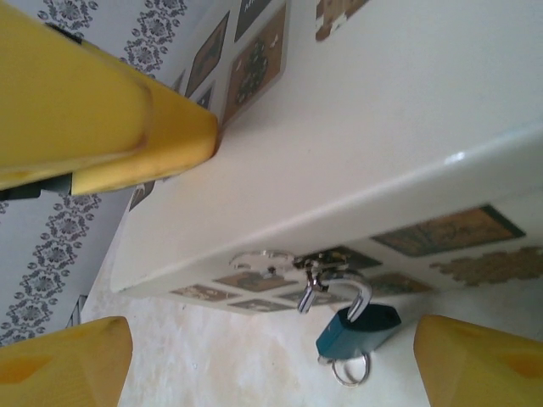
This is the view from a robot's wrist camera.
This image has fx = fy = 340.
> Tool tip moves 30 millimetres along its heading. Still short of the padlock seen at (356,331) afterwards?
No.
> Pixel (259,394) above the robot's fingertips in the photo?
No.
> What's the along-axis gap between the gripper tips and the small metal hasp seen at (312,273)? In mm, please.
12 millimetres.
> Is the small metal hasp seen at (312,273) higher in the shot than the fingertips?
Yes.
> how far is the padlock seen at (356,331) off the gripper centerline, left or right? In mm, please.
Right by 29 millimetres.
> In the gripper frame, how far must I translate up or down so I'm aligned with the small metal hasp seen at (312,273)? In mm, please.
Up by 11 millimetres.
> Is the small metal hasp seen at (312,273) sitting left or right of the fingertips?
Right.
